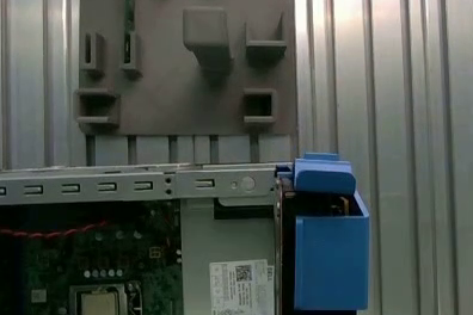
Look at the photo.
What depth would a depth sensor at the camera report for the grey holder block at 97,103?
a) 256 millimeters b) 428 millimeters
b) 428 millimeters

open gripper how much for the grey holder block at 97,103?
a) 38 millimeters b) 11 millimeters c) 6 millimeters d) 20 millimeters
a) 38 millimeters

